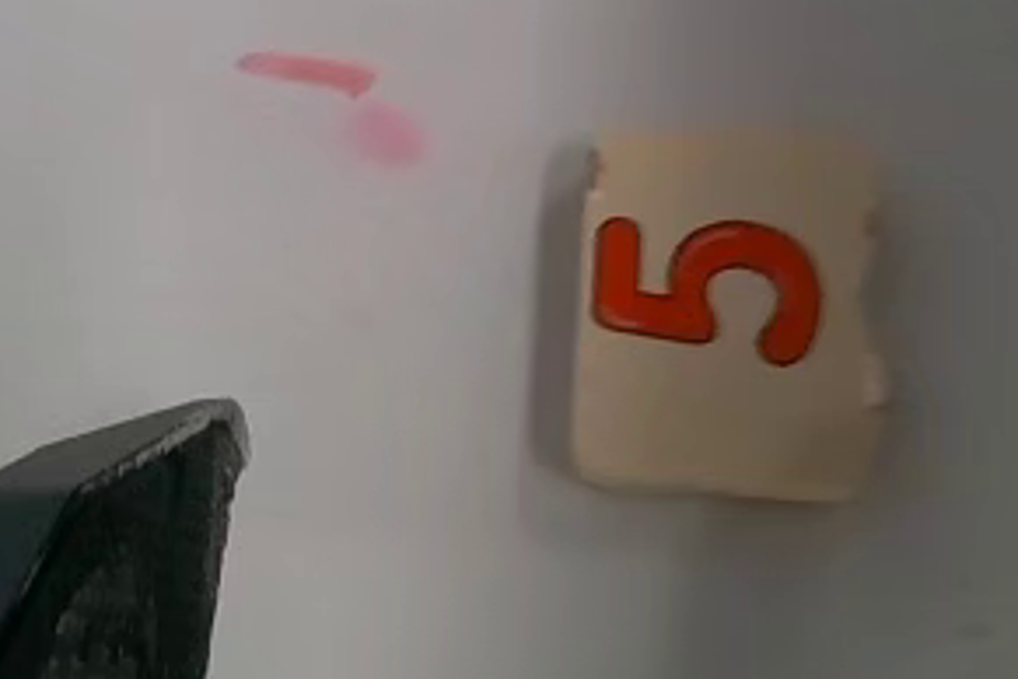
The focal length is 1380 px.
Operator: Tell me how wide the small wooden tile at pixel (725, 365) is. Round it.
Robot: 3cm
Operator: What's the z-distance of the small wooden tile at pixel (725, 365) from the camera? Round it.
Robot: 13cm
